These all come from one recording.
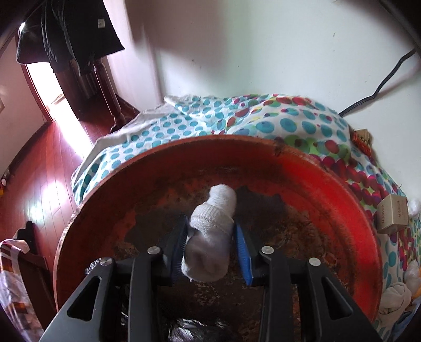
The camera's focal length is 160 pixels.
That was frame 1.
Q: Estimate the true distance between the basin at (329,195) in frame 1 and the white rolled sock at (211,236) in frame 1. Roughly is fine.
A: about 14 centimetres
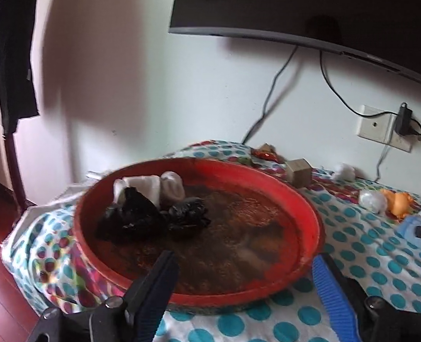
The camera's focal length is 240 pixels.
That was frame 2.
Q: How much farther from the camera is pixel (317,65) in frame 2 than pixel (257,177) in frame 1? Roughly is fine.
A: 34 centimetres
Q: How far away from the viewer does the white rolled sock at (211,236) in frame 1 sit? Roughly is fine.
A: about 10 centimetres
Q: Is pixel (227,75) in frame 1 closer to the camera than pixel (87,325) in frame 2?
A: no
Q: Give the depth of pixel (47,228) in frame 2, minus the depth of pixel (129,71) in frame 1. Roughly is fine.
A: -36 centimetres
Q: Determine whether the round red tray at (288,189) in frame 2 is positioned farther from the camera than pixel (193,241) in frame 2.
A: yes
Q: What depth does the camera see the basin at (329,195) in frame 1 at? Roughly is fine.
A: about 14 centimetres
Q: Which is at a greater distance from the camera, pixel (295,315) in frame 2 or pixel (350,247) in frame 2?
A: pixel (350,247) in frame 2
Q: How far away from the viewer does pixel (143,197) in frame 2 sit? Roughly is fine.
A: about 26 centimetres
